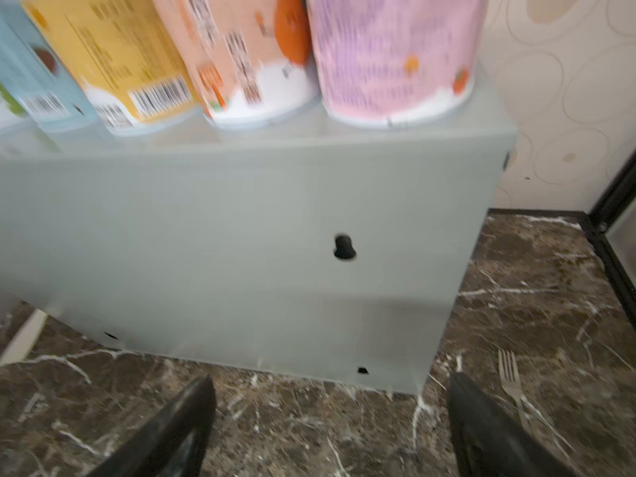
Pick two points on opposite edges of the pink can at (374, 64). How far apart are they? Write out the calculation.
Physical size ≈ 6.6 cm
Endpoints: (316, 64), (476, 64)
Size in the image = 476 - 316 = 160 px
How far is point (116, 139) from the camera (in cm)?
15.7
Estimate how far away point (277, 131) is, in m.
0.125
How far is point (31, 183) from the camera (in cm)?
17.5
